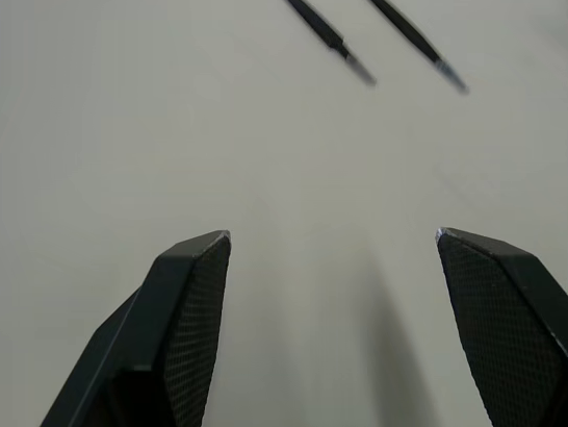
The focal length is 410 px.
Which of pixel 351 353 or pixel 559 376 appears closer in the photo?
pixel 559 376

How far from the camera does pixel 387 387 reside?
111mm

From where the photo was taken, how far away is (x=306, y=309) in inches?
4.80

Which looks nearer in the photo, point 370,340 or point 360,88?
point 370,340

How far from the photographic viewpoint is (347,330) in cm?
11.9

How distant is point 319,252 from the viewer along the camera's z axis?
132 mm

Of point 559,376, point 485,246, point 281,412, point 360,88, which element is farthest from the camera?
point 360,88

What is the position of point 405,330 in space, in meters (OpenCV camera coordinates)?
(0.035, 0.034, 0.119)

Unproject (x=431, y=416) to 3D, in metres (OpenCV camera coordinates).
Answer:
(0.038, 0.053, 0.107)

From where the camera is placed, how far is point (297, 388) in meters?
0.110

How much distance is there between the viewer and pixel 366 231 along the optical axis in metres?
0.136

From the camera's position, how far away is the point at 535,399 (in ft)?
0.198

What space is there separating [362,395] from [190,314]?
0.210 ft

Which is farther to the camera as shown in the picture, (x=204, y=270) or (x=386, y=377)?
(x=386, y=377)

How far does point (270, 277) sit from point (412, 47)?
0.138 m

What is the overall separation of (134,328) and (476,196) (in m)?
0.124

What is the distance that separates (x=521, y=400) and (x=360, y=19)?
0.632ft

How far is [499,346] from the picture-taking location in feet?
0.229

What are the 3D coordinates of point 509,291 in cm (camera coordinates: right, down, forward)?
(3.7, 1.3, 6.6)

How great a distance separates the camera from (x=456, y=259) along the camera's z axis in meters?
0.088

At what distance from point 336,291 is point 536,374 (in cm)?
6.9

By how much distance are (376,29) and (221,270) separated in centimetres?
16.5

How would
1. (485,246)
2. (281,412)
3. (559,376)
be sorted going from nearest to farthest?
(559,376), (485,246), (281,412)
